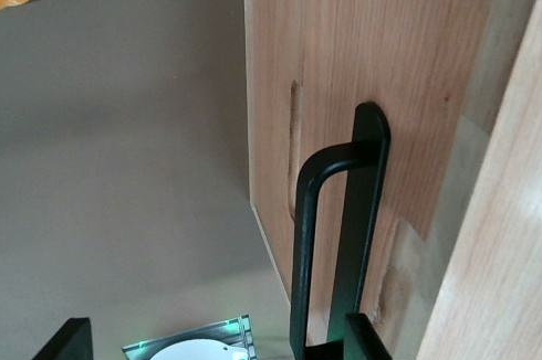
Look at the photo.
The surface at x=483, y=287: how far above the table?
It's 33.0 centimeters up.
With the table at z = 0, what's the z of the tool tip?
The tips are 30.8 centimeters up.
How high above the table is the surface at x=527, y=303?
Its height is 32.9 centimeters.
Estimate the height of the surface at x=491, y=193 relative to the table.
It's 33.0 centimeters up.
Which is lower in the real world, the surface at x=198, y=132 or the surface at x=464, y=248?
It's the surface at x=198, y=132.
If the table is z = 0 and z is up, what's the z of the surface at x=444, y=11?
Its height is 29.4 centimeters.
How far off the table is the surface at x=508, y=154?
Its height is 33.0 centimeters.
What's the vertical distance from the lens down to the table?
The camera is at 41.6 centimeters.
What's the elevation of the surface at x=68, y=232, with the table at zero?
Its height is 0.0 centimeters.
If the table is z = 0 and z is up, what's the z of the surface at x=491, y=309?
Its height is 33.0 centimeters.
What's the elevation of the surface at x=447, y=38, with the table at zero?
It's 29.8 centimeters up.
